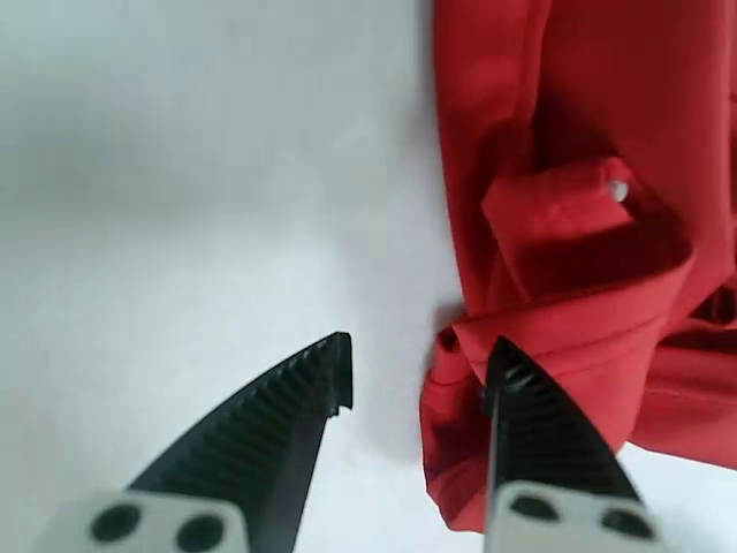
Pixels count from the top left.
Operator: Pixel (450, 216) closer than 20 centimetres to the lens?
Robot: yep
